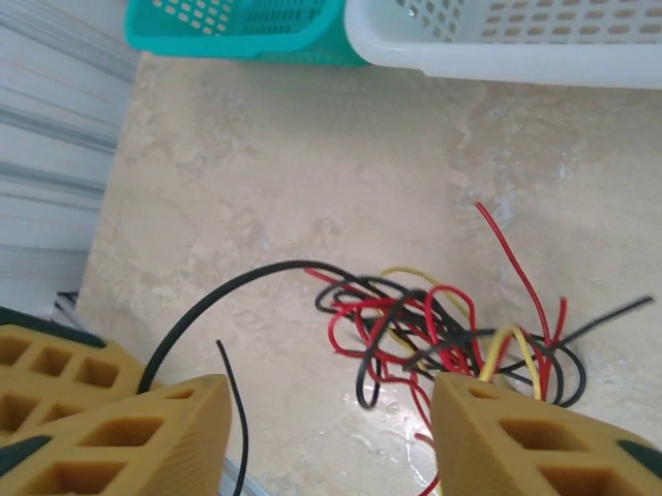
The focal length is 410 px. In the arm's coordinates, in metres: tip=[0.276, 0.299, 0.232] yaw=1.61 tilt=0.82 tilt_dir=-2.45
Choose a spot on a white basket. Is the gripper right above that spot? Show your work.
White basket: at (614, 56)
Going straight down, the gripper lands at: (507, 338)
Offset right in the picture ≈ 0.067 m
Offset up in the picture ≈ 0.120 m
Picture right, in the arm's axes = (cos(yaw), sin(yaw)) = (cos(1.61), sin(1.61)) = (-0.039, 0.999)
Picture up, in the arm's axes = (-sin(yaw), cos(yaw)) = (-0.999, -0.039)
Move = offset right * picture right + offset up * picture up = 0.067 * (-0.039, 0.999) + 0.120 * (-0.999, -0.039) = (-0.122, 0.062) m
New position = tip + move = (0.276, 0.299) + (-0.122, 0.062) = (0.154, 0.361) m
Length of the move = sqrt((-0.122)^2 + 0.062^2) = 0.137 m
Lined up (within 0.02 m)? 0.137 >= 0.02, so no
